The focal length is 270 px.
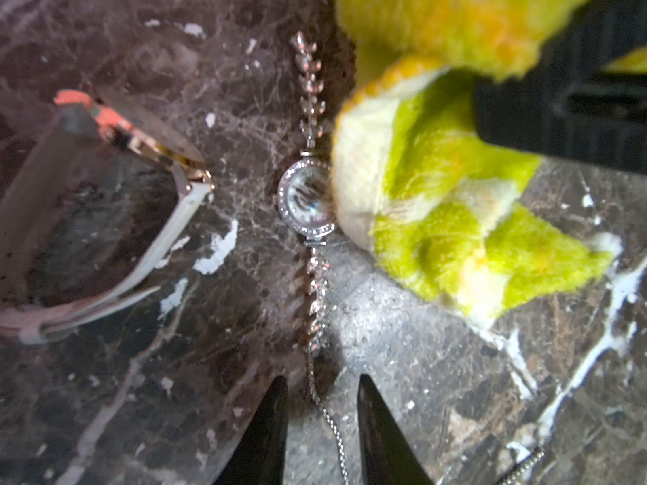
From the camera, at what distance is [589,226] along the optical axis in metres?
0.130

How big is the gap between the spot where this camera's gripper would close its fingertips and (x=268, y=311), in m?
0.031

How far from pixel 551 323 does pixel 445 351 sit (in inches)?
2.20

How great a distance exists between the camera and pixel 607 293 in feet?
0.441

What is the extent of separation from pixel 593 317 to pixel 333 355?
0.424ft

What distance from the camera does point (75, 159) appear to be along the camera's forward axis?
87 millimetres

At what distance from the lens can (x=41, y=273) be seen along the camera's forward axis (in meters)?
0.088

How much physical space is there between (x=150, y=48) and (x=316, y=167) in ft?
0.219

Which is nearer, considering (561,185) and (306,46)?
(306,46)

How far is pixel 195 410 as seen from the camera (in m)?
0.100

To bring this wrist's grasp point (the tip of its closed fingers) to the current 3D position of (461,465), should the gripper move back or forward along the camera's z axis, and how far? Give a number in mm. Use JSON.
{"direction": "forward", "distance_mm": 27}

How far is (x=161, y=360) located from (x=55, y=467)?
1.82 inches

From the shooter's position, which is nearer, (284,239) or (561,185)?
(284,239)

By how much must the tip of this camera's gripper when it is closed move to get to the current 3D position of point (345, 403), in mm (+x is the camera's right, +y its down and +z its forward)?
(10, 13, 15)

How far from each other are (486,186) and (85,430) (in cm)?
14.8

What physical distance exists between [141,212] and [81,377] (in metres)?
0.056

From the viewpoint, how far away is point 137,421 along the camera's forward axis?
0.317 ft

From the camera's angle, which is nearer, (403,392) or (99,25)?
(99,25)

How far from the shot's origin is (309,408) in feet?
0.356

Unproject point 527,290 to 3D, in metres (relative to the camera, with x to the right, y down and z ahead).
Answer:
(0.069, 0.015, 0.094)

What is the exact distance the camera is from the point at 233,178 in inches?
3.84

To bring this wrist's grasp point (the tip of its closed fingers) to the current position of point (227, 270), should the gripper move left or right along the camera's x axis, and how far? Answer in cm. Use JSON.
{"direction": "left", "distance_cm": 3.4}

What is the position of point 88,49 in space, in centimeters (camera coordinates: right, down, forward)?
(-7.7, -5.9, 8.6)

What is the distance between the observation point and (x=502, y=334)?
0.407 ft

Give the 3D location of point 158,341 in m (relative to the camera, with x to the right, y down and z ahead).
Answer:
(-0.058, 0.032, 0.096)
